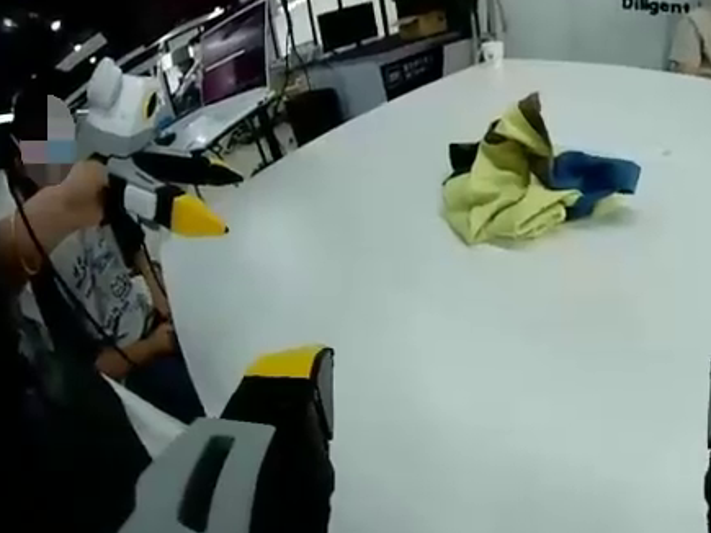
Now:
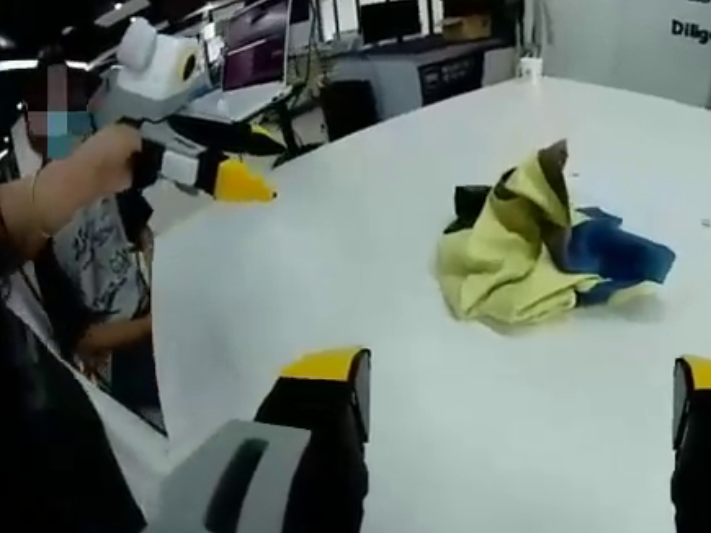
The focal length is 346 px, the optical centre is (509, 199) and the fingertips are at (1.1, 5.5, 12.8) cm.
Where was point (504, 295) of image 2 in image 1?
[505, 216]
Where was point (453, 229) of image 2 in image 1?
[452, 177]
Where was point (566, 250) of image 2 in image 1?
[551, 174]
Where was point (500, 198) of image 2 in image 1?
[491, 143]
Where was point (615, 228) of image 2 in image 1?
[588, 156]
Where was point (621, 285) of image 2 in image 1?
[599, 195]
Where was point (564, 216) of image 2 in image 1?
[547, 148]
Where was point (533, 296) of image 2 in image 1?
[530, 212]
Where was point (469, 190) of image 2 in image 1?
[461, 147]
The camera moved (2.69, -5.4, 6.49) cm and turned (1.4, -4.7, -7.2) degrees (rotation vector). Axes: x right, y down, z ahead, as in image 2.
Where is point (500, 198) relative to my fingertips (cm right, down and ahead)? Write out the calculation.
Same point in image 1: (491, 143)
Lens distortion: small
Corrected for the turn = (491, 143) rotated by (-1.4, 4.7, 7.2) degrees = (526, 152)
Shift in y = 152 - 198 = -46 px
Pixels from centre = 152 - 199 = -47 px
Depth = (focal length × move down - pixels from centre × move ahead) / shift = (346 × (-5.4) - (-47) × 6.49) / (-46) = (-1868.4 - (-305.03)) / (-46) = -1563.37 / (-46) = 34.0 cm
Right of the camera = (x - centre x) × depth / focal length = (500 - 509) × 34.0 / 346 = -0.9 cm
Down from the camera = (y - centre y) × depth / focal length = (198 - 199) × 34.0 / 346 = -0.1 cm
From the fingertips = (right, down, depth) - fingertips = (-0.9, -0.1, 34.0) - (1.1, 5.5, 12.8) = (-2.0, -5.6, 21.2) cm
Between the fingers? no
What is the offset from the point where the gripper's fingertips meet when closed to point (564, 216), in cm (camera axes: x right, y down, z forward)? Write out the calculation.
Same point in image 1: (547, 148)
Lens distortion: small
Corrected for the turn = (547, 148) rotated by (-1.4, 4.7, 7.2) degrees = (581, 163)
Shift in y = 163 - 216 = -53 px
Pixels from centre = 163 - 199 = -36 px
Depth = (focal length × move down - pixels from centre × move ahead) / shift = (346 × (-5.4) - (-36) × 6.49) / (-53) = (-1868.4 - (-233.64)) / (-53) = -1634.76 / (-53) = 30.8 cm
Right of the camera = (x - centre x) × depth / focal length = (564 - 509) × 30.8 / 346 = 4.9 cm
Down from the camera = (y - centre y) × depth / focal length = (216 - 199) × 30.8 / 346 = 1.5 cm
From the fingertips = (right, down, depth) - fingertips = (4.9, 1.5, 30.8) - (1.1, 5.5, 12.8) = (3.8, -4.0, 18.0) cm
Between the fingers? no
